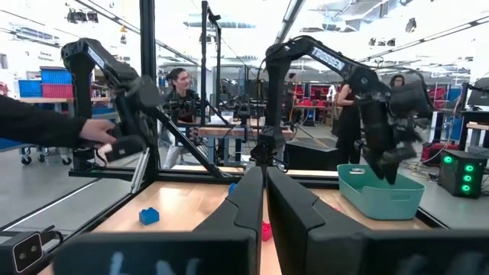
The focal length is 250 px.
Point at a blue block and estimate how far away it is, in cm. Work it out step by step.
Location: (148, 214)
Opposite edges: (139, 218), (158, 214)
Span in pixels = sqrt((158 - 139)**2 + (218 - 214)**2) = 19 px
Actual span ~ 4.1 cm
Depth = focal length * actual span / span in pixels = 250 * 4.1 / 19 = 53.9 cm
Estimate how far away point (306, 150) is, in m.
2.679
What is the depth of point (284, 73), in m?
0.717
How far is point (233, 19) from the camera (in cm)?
486.7
